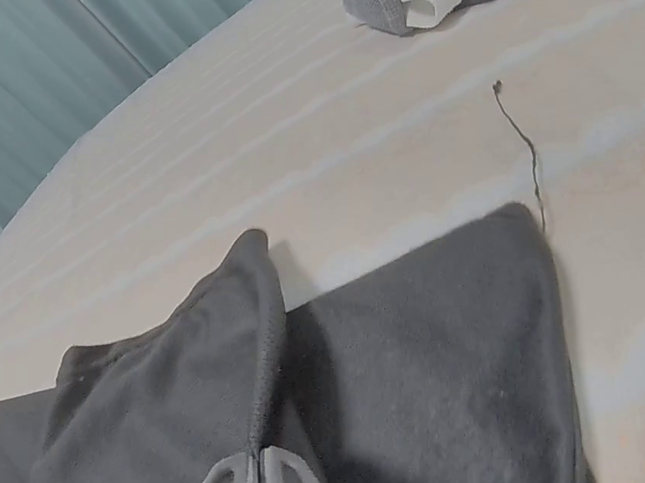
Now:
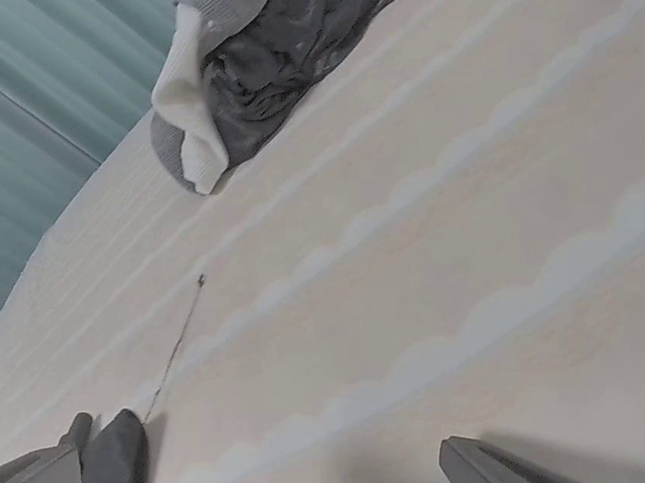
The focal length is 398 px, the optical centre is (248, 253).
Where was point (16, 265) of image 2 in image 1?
[37, 173]
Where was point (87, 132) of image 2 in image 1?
[145, 41]
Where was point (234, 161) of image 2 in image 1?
[468, 0]
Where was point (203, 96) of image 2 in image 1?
out of view
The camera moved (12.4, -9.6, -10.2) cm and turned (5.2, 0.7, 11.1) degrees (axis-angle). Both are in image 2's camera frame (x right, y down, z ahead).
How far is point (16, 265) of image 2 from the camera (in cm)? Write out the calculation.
Same point in image 1: (37, 173)
Lens distortion: too large to triangulate
Depth by eye ≈ 218.1 cm
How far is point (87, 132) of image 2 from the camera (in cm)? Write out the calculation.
Same point in image 1: (145, 41)
Lens distortion: too large to triangulate
Depth by eye ≈ 168.2 cm
